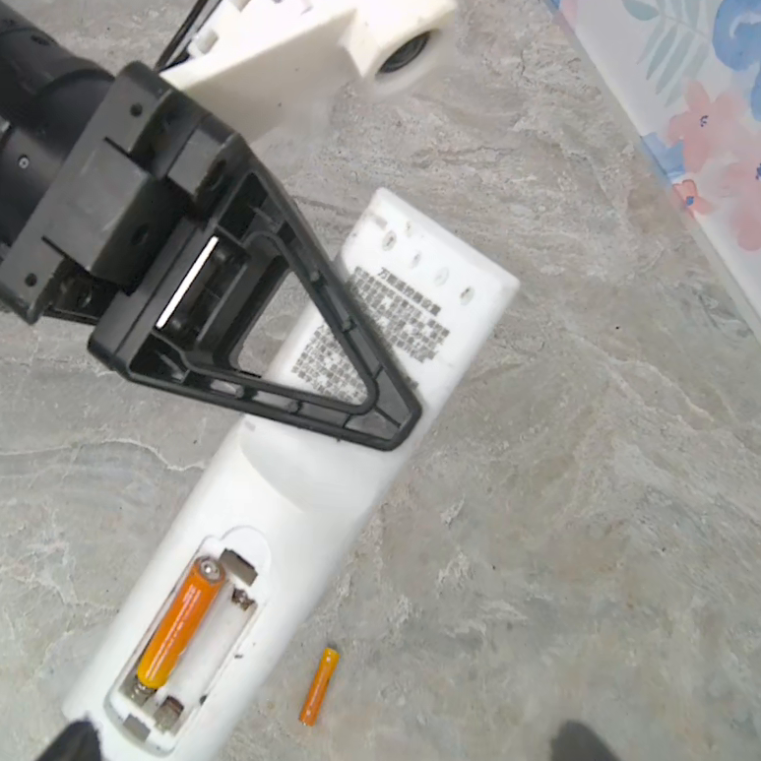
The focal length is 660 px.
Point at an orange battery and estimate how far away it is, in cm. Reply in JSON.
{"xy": [202, 586], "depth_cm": 19.2}
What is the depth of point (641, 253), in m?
0.581
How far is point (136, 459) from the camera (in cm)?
44.5
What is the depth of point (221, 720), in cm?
19.5
